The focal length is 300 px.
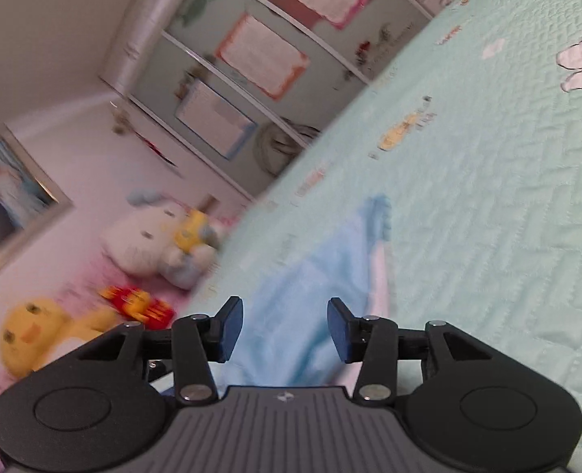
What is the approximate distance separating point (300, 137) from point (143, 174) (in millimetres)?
1146

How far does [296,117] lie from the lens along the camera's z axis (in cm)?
208.5

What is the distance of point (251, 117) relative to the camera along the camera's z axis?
2139 mm

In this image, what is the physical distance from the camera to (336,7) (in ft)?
5.010

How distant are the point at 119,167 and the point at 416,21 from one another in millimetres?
2152

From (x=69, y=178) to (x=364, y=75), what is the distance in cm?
198.5

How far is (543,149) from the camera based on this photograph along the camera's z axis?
5.05 inches

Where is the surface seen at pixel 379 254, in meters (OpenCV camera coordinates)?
(0.068, 0.013, 0.226)

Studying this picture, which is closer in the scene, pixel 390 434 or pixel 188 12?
pixel 390 434

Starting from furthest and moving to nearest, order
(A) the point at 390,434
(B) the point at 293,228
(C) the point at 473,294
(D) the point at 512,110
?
(B) the point at 293,228 → (D) the point at 512,110 → (C) the point at 473,294 → (A) the point at 390,434

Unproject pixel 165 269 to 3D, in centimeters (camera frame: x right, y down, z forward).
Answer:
(-57.5, 15.0, 131.0)

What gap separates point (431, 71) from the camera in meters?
0.427

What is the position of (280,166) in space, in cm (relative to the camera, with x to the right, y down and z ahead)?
(-8.0, -54.1, 233.0)

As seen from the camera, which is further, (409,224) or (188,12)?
(188,12)

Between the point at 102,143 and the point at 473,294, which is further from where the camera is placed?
the point at 102,143

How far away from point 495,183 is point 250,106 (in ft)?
7.147

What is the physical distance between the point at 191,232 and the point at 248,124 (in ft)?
4.006

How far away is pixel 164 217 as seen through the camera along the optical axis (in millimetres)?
1312

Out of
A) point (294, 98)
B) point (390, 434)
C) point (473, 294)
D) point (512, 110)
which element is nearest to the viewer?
point (390, 434)

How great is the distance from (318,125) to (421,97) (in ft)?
5.900

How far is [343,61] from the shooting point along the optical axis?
174.9 centimetres

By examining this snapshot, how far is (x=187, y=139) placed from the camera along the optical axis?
2.352 meters

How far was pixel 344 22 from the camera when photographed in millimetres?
1579
